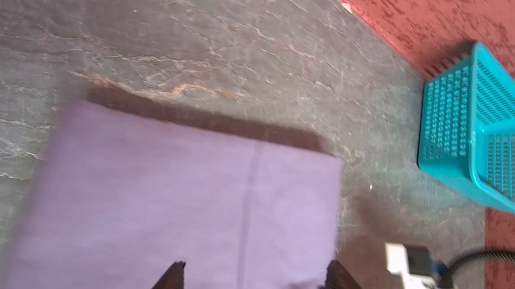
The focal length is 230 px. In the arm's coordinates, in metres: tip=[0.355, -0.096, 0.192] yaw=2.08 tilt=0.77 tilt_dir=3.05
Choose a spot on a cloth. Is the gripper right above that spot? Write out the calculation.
Cloth: pixel (151, 193)
Spot straight below the gripper: (180, 217)
Error right in the picture ≈ -0.028 m
Error up in the picture ≈ 0.022 m
Picture right, in the arm's axes = (cos(yaw), sin(yaw)) = (cos(2.08), sin(2.08)) = (-0.487, 0.873)
Picture up, in the arm's axes = (-sin(yaw), cos(yaw)) = (-0.873, -0.487)
Move = error right × picture right + error up × picture up = -0.028 × (-0.487, 0.873) + 0.022 × (-0.873, -0.487) = (-0.006, -0.035) m
Goal = tip + move = (0.355, -0.096) + (-0.006, -0.035) = (0.349, -0.131) m
Length of the move = √((-0.006)² + (-0.035)²) = 0.036 m
Lined up (within 0.02 m)? 0.036 ≥ 0.02, so no
